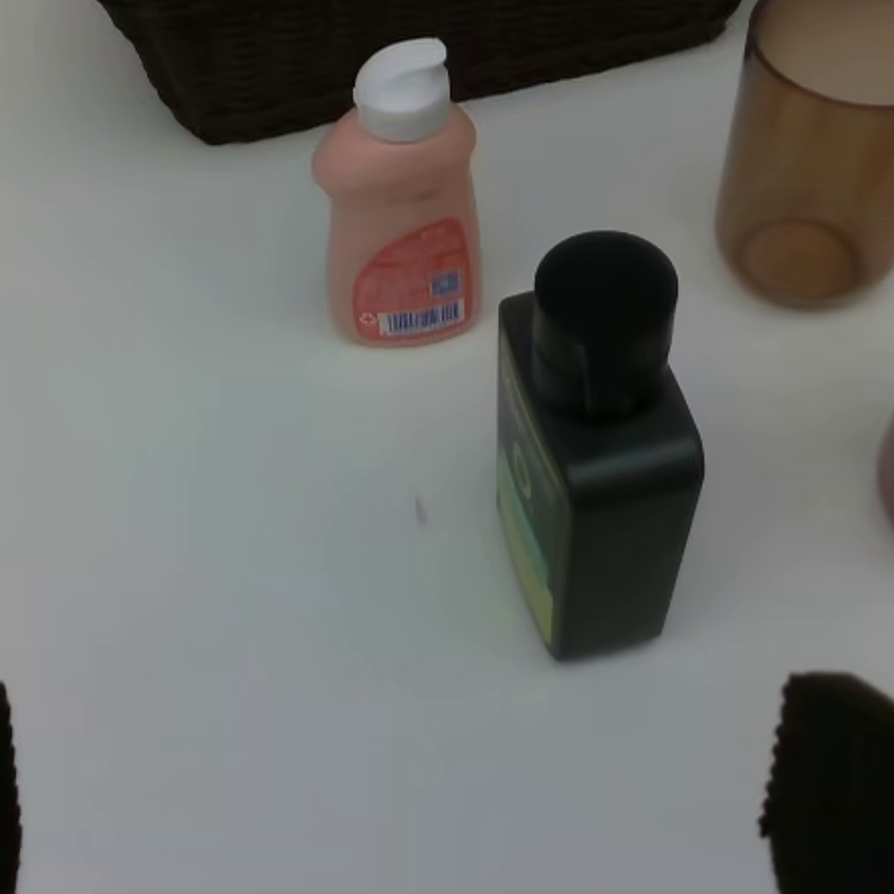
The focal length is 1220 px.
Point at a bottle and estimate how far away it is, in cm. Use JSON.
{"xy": [600, 440], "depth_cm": 29.0}
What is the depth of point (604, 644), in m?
0.37
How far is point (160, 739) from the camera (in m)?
0.37
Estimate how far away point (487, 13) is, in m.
0.49
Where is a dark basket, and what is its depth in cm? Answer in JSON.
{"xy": [255, 25], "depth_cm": 46.6}
